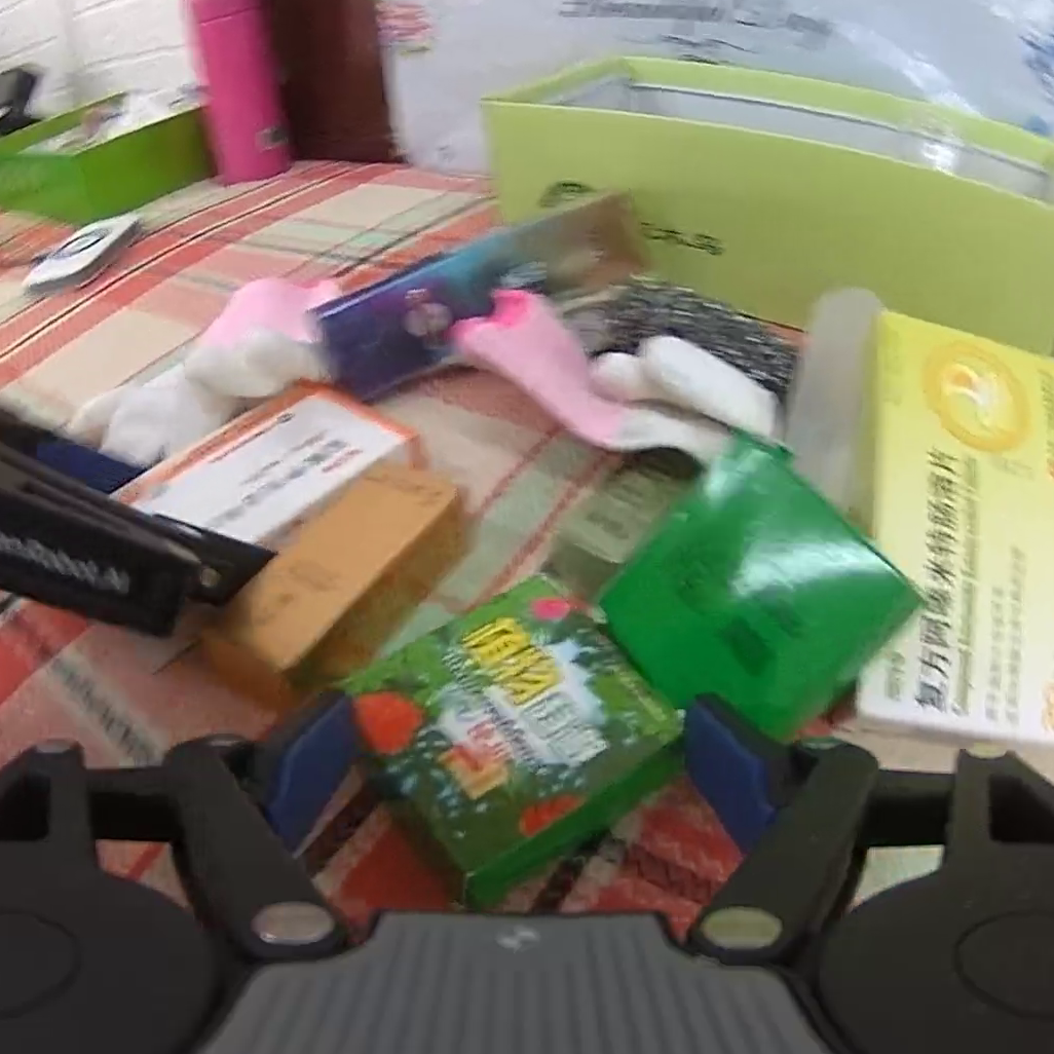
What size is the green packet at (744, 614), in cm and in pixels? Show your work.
Actual size ≈ 5.8 cm
Endpoints: (668, 699), (838, 511)
Size in the image = √((838 − 668)² + (699 − 511)²) = 253 px
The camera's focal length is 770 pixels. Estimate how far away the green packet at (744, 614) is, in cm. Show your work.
Distance from the camera = focal length × actual size / size in the image = 770 × 5.8 / 253 = 17.7 cm
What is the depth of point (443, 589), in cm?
22.4
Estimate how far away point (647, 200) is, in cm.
32.1
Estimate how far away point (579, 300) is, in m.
0.310
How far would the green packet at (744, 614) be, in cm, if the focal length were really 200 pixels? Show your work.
Distance from the camera = focal length × actual size / size in the image = 200 × 5.8 / 253 = 4.6 cm
